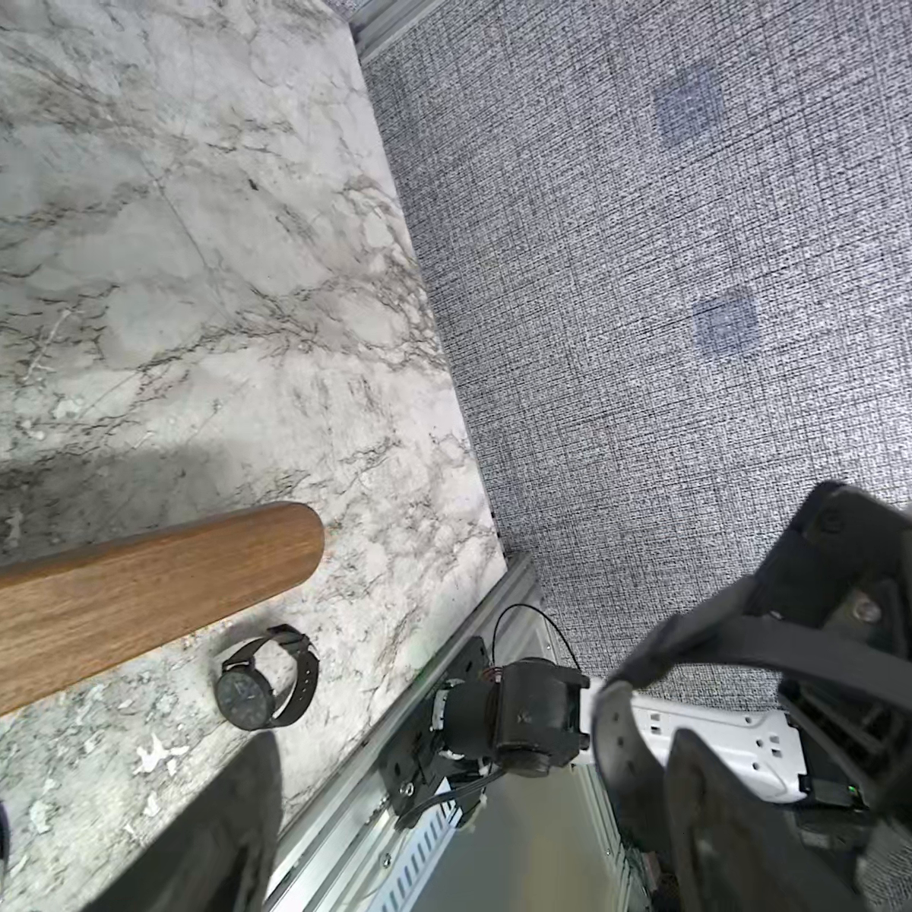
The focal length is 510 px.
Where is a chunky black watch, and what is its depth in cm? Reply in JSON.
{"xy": [245, 691], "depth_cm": 32.0}
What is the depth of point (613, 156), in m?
0.612
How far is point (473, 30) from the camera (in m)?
0.639
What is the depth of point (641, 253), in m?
0.625
